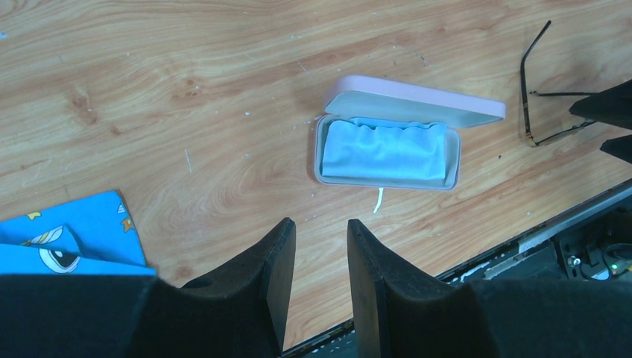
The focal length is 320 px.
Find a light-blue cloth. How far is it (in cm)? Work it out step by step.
Location: (384, 152)
Edges: (383, 178), (385, 126)
Size in pixels = √((385 − 383)² + (178 − 126)²) = 52 px
Real size ≈ 5.3 cm
Distance from the camera = focal length × real size / size in pixels = 320 × 5.3 / 52 = 32.6 cm
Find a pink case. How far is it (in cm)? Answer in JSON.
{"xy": [363, 96], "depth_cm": 26.1}
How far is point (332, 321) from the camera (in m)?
0.338
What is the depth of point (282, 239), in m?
0.112
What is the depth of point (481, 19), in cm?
37.2
